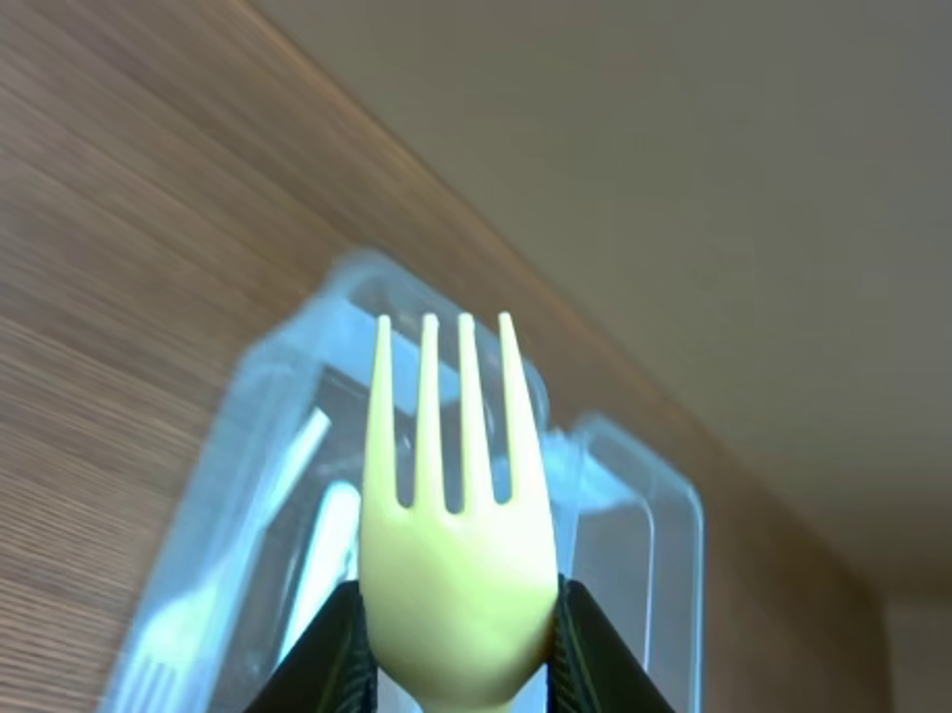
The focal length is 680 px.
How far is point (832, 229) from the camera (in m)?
0.45
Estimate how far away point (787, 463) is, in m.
0.71
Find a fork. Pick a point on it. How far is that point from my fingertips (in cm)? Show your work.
Where the fingertips would meet: at (460, 613), depth ≈ 9.5 cm
Fork: at (457, 568), depth ≈ 8.6 cm
Forward = object depth - fingertip depth = 8.6 - 9.5 = -0.9 cm
Right of the fingertips ≈ 0.0 cm
Down from the fingertips ≈ -0.9 cm
Straight-line distance = √(forward² + right² + down²) = √((-0.9)² + 0.0² + (-0.9)²) = 1.3 cm
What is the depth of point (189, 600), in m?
0.29
